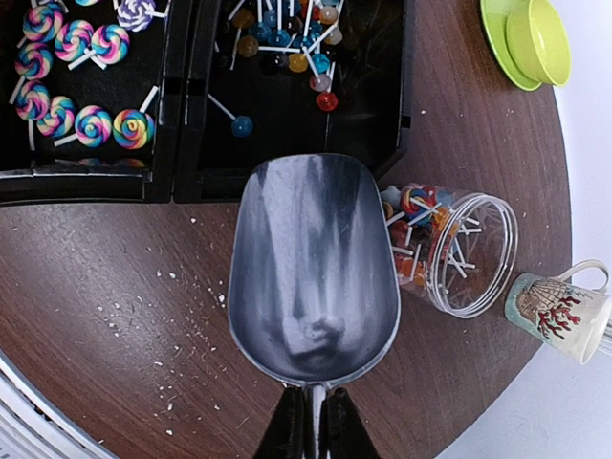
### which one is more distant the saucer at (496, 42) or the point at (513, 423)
The point at (513, 423).

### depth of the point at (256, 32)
7.3 in.

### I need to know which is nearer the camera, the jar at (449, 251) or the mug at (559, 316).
The jar.

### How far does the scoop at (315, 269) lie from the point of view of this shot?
4.5 in.

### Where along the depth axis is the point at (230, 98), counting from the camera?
7.8 in.

